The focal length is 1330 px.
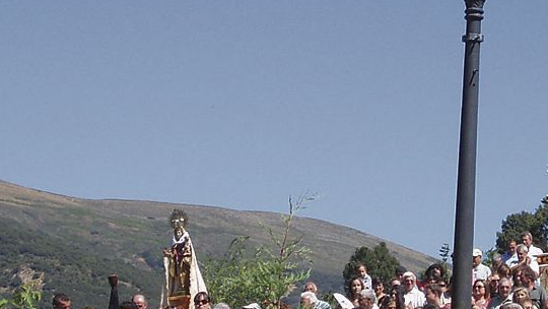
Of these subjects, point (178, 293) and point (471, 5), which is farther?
point (178, 293)

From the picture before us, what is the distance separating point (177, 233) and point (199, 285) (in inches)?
39.2

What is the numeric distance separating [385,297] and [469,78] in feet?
34.3

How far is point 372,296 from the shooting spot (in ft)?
56.2

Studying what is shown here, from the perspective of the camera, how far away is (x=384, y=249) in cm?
4675

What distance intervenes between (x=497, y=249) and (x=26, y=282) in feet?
164

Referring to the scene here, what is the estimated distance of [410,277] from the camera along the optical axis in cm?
1878

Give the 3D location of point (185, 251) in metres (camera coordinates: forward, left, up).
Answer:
(22.16, 1.47, -1.61)

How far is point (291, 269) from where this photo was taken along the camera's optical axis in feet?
22.9

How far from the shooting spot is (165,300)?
21.6 metres

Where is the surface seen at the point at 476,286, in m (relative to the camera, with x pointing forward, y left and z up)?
(16.88, -2.58, -1.68)

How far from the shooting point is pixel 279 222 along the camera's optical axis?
7.24 meters

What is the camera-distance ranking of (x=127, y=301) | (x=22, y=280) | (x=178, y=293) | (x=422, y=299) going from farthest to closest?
(x=178, y=293) → (x=422, y=299) → (x=127, y=301) → (x=22, y=280)

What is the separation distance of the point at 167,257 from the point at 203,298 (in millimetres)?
10447

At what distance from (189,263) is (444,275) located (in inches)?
187

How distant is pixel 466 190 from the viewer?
7332 millimetres

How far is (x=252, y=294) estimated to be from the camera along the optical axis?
689 centimetres

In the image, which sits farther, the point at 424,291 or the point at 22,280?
the point at 424,291

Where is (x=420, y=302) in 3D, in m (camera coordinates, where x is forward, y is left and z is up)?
(18.26, -2.02, -2.03)

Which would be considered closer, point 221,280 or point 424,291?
point 221,280

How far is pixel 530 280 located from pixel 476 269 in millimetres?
1634

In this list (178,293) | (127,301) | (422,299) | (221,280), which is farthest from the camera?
(178,293)

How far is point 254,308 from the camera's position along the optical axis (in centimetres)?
659
